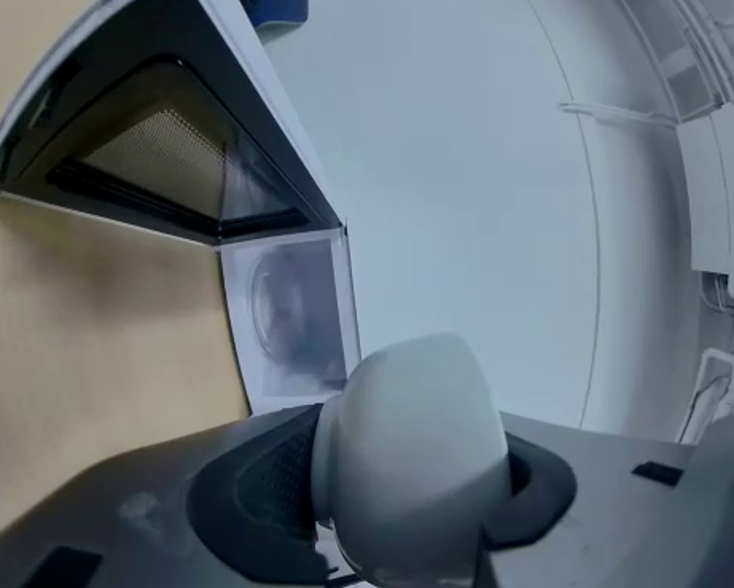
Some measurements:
Q: Which is at a greater distance from the camera, the surface at x=414, y=137 or the surface at x=238, y=158?
A: The surface at x=414, y=137.
Q: Report the depth value at the surface at x=349, y=357.
A: Roughly 37.8 cm.
Q: i need the depth for the surface at x=169, y=314
A: Roughly 27.2 cm.
Q: Say which is nearer to the lens: the surface at x=314, y=137 or the surface at x=188, y=239.
A: The surface at x=188, y=239.
Q: Estimate the camera's range to the surface at x=480, y=227.
A: Roughly 86.5 cm.
Q: What's the 3D distance the surface at x=188, y=239 to the surface at x=480, y=227?
A: Roughly 91.8 cm.
